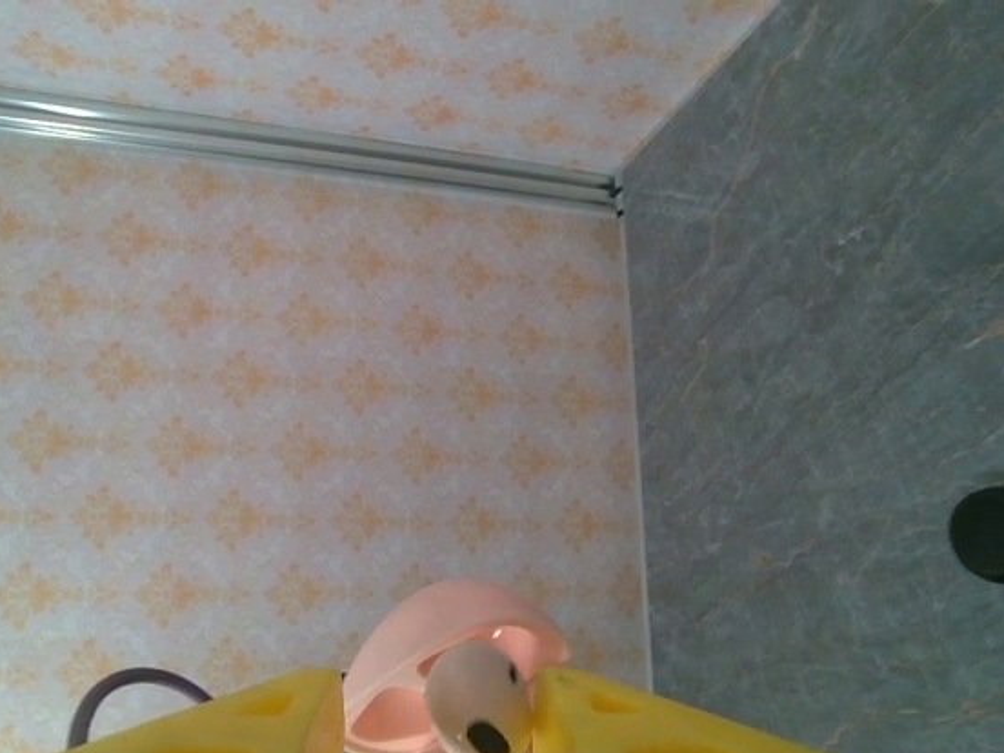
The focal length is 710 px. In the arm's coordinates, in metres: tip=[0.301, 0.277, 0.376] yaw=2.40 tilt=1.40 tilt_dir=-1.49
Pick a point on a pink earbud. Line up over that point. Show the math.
Pink earbud: at (477, 692)
Going straight down, the gripper lands: right of the picture
Gap right in the picture ≈ -0.008 m
Gap up in the picture ≈ 0.000 m
Picture right, in the arm's axes = (cos(yaw), sin(yaw)) = (cos(2.40), sin(2.40)) = (-0.737, 0.675)
Picture up, in the arm's axes = (-sin(yaw), cos(yaw)) = (-0.675, -0.737)
Move = gap right × picture right + gap up × picture up = -0.008 × (-0.737, 0.675) + 0.000 × (-0.675, -0.737) = (0.006, -0.005) m
New position = tip + move = (0.301, 0.277) + (0.006, -0.005) = (0.307, 0.272) m
Distance to move = √(0.006² + (-0.005)²) = 0.008 m
Already lined up (within 0.02 m)? 0.008 < 0.02, so yes
